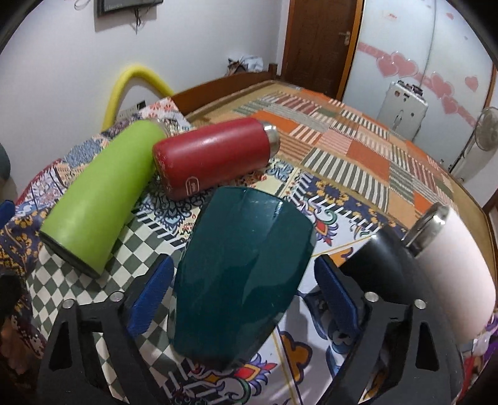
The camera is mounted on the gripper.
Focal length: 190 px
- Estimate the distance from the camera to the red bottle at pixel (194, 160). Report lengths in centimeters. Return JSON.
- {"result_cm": 15.4}
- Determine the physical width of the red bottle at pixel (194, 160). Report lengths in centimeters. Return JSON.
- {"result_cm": 5.6}
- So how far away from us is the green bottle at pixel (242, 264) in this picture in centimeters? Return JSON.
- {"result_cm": 7.7}
